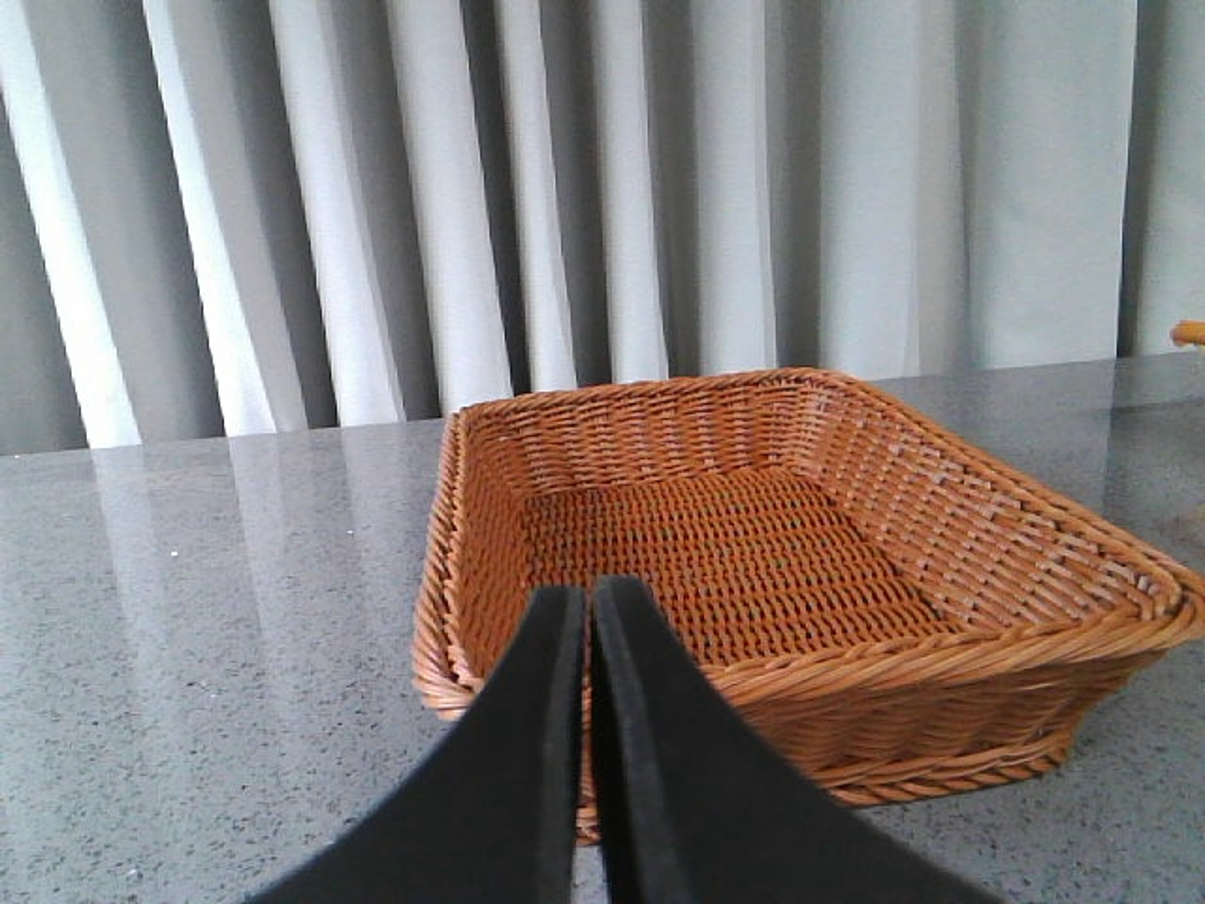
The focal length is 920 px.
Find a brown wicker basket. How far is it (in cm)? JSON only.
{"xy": [904, 690], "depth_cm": 25.1}
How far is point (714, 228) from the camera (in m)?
0.749
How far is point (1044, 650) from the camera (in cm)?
25.1
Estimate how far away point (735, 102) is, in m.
0.708
